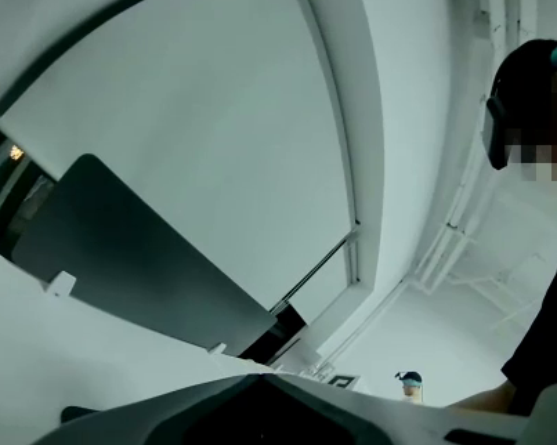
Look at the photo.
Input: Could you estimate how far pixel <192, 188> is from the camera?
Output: 0.55m
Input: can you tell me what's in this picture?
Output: a tilted wide-angle view of a white room with a dark grey panel along a white surface, pipes up by the ceiling, and people wearing dark headgear on the right.
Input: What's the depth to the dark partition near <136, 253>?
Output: 0.35m
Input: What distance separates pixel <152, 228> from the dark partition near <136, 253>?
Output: 0.06m
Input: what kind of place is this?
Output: an indoor room with white walls
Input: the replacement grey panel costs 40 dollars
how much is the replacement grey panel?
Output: 40 dollars
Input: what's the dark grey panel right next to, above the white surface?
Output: a big pale window or wall panel
